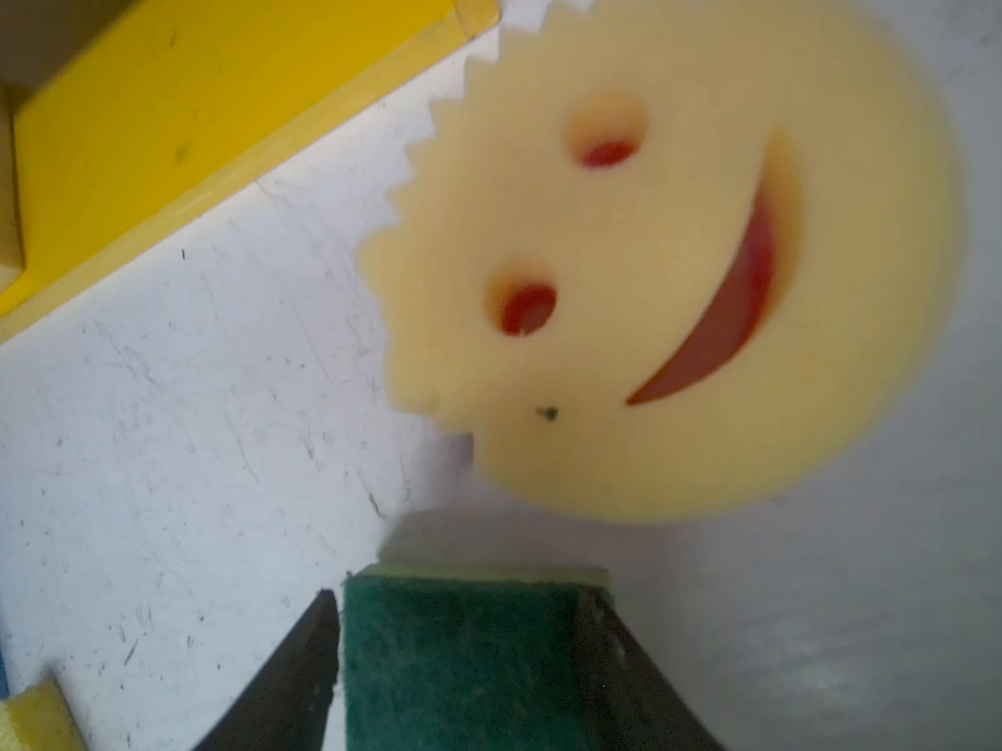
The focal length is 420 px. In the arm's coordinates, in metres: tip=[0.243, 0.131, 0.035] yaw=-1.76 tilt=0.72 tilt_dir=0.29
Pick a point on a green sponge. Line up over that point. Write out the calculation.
Green sponge: pixel (456, 643)
Where the gripper would land: (453, 610)
Gap right in the picture ≈ 0.001 m
Gap up in the picture ≈ -0.005 m
Picture right, in the arm's axes = (cos(yaw), sin(yaw)) = (cos(-1.76), sin(-1.76)) = (-0.188, -0.982)
Picture up, in the arm's axes = (-sin(yaw), cos(yaw)) = (0.982, -0.188)
Move = gap right * picture right + gap up * picture up = 0.001 * (-0.188, -0.982) + (-0.005) * (0.982, -0.188) = (-0.005, 0.000) m
New position = tip + move = (0.243, 0.131) + (-0.005, 0.000) = (0.238, 0.131) m
Distance to move = sqrt((-0.005)^2 + 0.000^2) = 0.005 m
Already lined up (within 0.02 m)? 0.005 < 0.02, so yes
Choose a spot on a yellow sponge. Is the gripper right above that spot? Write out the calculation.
Yellow sponge: pixel (30, 723)
Where the gripper would land: (453, 610)
Gap right in the picture ≈ -0.181 m
Gap up in the picture ≈ -0.063 m
Picture right, in the arm's axes = (cos(yaw), sin(yaw)) = (cos(-1.76), sin(-1.76)) = (-0.188, -0.982)
Picture up, in the arm's axes = (-sin(yaw), cos(yaw)) = (0.982, -0.188)
Move = gap right * picture right + gap up * picture up = -0.181 * (-0.188, -0.982) + (-0.063) * (0.982, -0.188) = (-0.028, 0.190) m
New position = tip + move = (0.243, 0.131) + (-0.028, 0.190) = (0.215, 0.321) m
Distance to move = sqrt((-0.028)^2 + 0.190^2) = 0.192 m
Lined up (within 0.02 m)? 0.192 >= 0.02, so no
